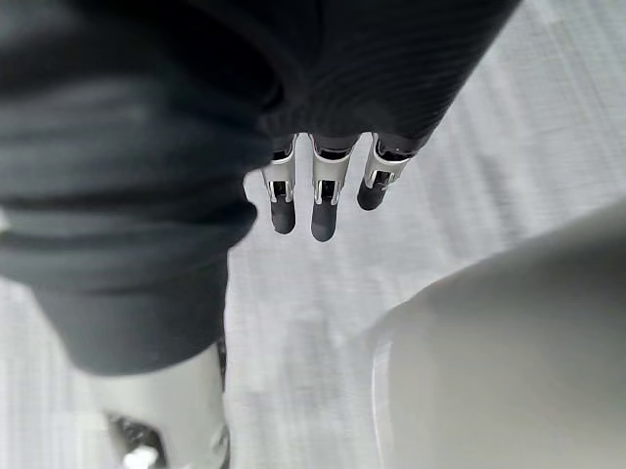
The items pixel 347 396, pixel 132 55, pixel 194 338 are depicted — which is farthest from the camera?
pixel 347 396

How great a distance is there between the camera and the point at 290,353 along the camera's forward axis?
22.28 inches

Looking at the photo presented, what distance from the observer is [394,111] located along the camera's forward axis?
2.70 inches

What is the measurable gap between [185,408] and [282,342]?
0.53 metres

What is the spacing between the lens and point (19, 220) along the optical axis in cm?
4.4

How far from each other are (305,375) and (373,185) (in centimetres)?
47.7

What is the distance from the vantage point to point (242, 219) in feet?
0.19

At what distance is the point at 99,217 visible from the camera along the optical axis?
4.6cm

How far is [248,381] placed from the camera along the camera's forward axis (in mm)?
580

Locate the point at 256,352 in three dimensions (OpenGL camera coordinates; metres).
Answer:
(-0.094, -0.212, -0.584)

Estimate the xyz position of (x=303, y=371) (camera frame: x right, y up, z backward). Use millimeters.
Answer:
(0, -238, -554)

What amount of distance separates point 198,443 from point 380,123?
0.287 feet

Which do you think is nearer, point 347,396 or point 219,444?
point 219,444

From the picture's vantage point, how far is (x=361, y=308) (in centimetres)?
54.0

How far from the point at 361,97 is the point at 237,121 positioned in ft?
0.09

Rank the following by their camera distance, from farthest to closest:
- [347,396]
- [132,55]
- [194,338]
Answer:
[347,396] → [194,338] → [132,55]

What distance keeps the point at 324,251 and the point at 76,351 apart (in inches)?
20.59

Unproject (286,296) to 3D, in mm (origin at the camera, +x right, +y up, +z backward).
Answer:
(-35, -101, -584)

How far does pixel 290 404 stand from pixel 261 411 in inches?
2.39

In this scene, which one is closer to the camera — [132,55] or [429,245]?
[132,55]

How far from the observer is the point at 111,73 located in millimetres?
37

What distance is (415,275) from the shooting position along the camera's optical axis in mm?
522

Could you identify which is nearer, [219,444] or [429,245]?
[219,444]
